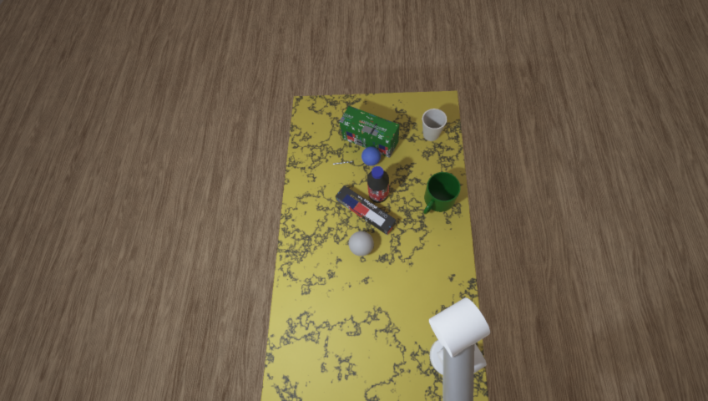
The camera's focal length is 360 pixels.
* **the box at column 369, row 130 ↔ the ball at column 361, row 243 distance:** 321 mm
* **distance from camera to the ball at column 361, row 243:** 918 mm
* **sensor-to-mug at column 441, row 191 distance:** 1019 mm
